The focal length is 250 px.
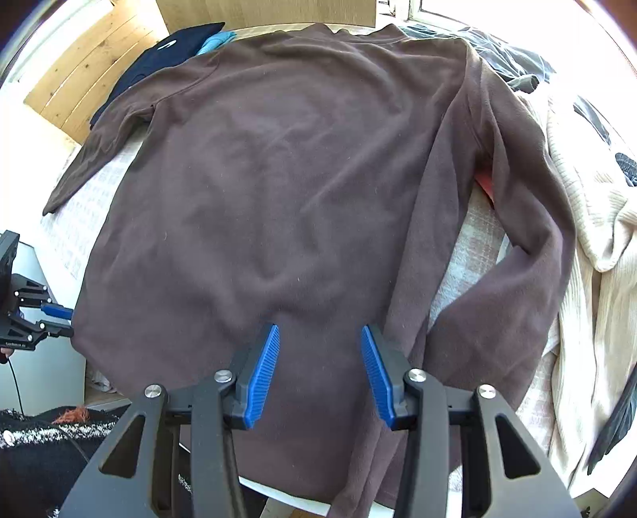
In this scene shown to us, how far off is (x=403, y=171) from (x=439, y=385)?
0.582ft

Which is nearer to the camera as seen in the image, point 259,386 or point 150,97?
point 259,386

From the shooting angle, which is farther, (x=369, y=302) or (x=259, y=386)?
(x=369, y=302)

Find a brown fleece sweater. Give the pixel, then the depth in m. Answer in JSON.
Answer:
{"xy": [287, 179], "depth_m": 0.204}

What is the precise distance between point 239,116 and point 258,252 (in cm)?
16.0

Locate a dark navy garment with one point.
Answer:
[160, 59]

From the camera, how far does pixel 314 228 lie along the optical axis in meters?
0.192

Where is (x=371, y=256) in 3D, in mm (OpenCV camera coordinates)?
(40, -7, 184)

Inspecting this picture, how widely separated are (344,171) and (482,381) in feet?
0.632

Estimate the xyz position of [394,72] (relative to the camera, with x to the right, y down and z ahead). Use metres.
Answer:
(0.089, -0.227, 0.211)

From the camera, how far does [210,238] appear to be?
20.2 centimetres

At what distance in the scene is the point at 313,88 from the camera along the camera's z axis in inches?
8.68

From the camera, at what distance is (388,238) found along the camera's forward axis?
0.608 ft

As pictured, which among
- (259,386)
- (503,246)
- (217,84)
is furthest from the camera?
(217,84)

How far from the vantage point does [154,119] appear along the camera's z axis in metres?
0.235

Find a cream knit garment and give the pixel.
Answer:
[589, 208]

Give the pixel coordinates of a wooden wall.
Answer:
(79, 67)

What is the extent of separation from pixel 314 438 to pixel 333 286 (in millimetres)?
122

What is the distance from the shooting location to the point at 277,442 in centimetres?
15.7

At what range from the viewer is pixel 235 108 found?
8.88 inches

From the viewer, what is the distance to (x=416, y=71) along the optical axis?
0.205 metres
